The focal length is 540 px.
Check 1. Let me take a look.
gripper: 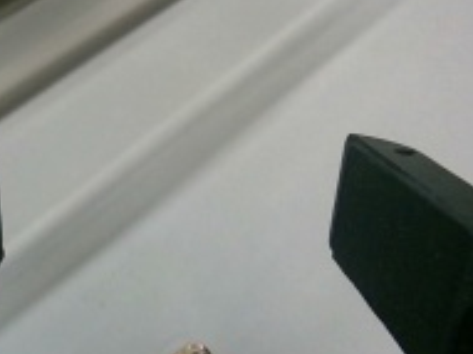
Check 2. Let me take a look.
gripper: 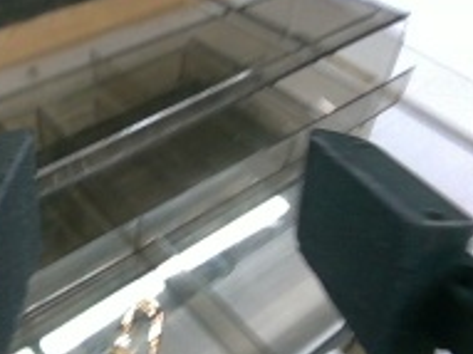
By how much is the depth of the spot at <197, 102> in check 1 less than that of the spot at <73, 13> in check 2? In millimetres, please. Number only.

42

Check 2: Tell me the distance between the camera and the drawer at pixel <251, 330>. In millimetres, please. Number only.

245

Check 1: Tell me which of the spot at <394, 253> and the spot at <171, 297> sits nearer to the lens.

spot at <394, 253>

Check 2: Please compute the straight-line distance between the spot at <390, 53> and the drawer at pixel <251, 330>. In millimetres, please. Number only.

135

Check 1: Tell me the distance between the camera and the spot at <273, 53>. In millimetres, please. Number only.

243

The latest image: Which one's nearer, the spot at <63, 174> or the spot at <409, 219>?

spot at <409, 219>

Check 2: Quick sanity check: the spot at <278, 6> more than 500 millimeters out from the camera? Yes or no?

No.

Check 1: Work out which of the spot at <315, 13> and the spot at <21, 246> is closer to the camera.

spot at <21, 246>

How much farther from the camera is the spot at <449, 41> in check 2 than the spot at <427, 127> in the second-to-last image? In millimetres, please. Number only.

231

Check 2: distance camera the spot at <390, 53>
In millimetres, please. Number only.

248

